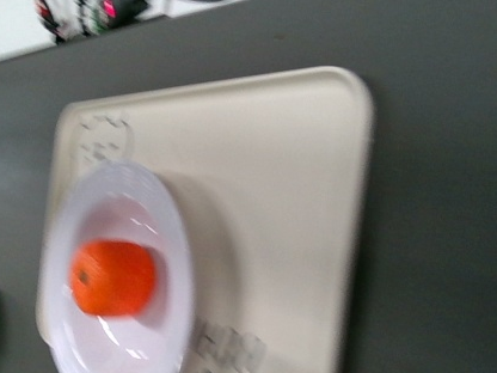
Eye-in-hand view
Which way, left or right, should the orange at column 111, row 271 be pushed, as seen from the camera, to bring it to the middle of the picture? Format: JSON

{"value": "right"}

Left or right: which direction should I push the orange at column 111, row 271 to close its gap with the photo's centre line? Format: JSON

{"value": "right"}

